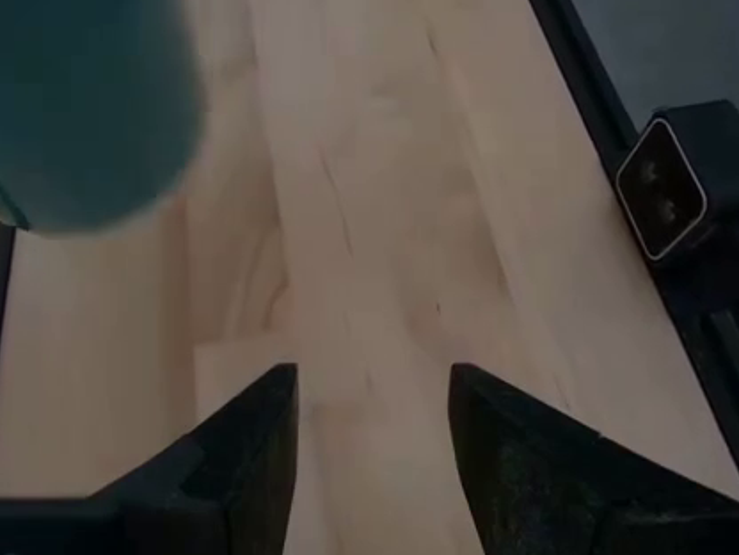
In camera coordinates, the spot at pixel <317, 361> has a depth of 9.7 in.
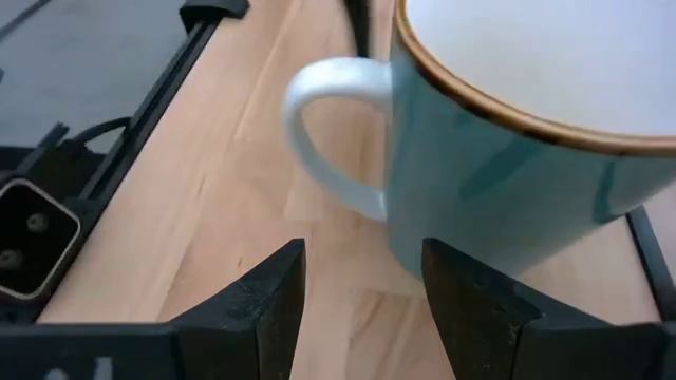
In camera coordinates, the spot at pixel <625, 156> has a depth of 2.7 in.
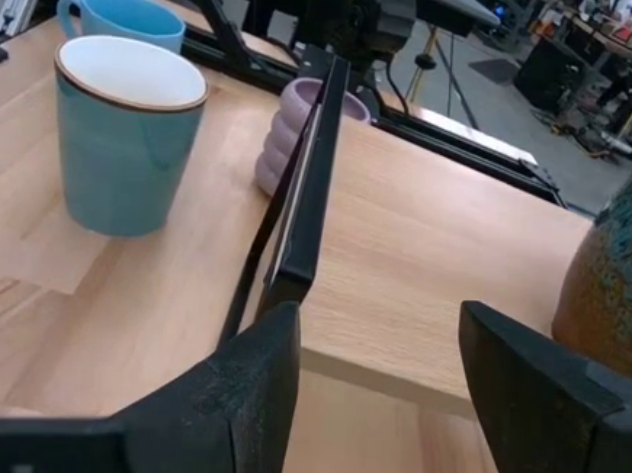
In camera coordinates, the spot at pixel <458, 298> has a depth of 8.3 in.
